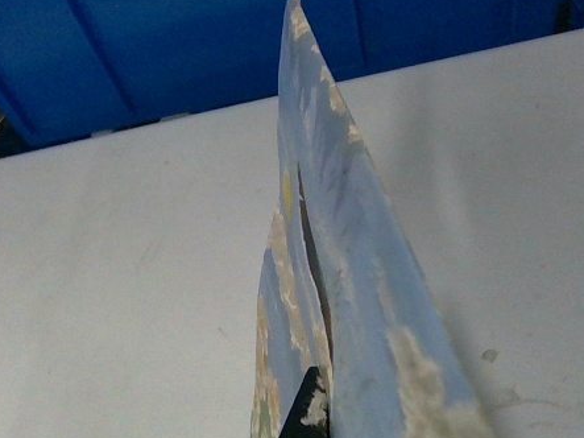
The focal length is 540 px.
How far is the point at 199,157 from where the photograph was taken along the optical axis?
1.107 ft

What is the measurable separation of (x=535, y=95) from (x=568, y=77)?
0.020 m

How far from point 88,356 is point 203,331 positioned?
6.7 centimetres

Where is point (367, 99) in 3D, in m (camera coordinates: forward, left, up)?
(0.320, -0.044, 0.069)

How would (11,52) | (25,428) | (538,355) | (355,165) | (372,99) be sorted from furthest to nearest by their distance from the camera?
(11,52) → (372,99) → (25,428) → (538,355) → (355,165)

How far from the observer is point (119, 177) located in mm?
353

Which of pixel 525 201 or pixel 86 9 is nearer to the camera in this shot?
pixel 525 201

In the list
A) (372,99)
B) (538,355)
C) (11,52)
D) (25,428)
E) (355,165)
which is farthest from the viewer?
(11,52)

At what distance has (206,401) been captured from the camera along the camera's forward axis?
23.4 cm

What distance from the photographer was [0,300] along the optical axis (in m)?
0.320

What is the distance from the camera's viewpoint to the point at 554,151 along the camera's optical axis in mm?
262

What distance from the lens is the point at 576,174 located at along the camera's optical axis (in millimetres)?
250

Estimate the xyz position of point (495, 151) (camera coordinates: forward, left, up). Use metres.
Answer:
(0.272, -0.101, 0.034)

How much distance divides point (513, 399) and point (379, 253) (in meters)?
0.151

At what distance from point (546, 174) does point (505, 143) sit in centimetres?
2.8

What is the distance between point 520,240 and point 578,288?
1.25 inches

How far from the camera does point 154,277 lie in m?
0.292

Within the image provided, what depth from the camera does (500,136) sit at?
10.92 inches

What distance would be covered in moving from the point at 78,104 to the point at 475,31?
0.305m

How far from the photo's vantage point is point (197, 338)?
0.258 metres

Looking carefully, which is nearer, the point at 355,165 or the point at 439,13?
the point at 355,165

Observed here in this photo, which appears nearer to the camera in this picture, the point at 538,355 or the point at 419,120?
the point at 538,355

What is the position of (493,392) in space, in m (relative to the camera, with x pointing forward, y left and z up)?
(0.199, -0.077, -0.066)
